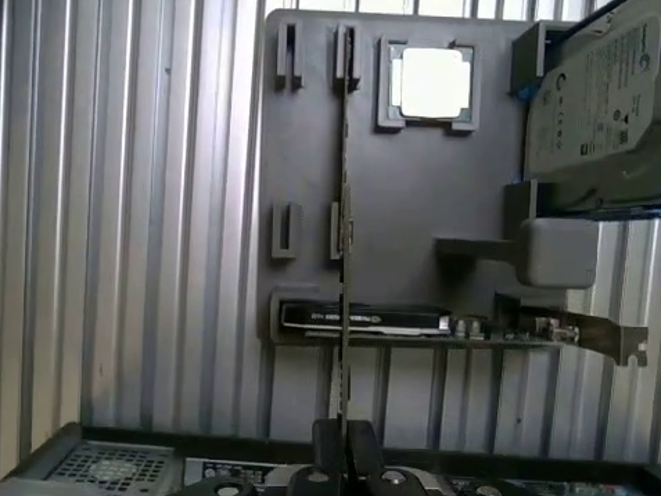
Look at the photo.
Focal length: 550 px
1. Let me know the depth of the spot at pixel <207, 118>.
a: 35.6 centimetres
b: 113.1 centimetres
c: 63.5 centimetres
a
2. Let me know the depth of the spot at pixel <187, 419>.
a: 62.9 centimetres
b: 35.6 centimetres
b
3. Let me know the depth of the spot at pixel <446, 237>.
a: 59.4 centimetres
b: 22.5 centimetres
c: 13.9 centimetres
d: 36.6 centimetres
d
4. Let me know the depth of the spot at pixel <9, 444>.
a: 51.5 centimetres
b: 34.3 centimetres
b
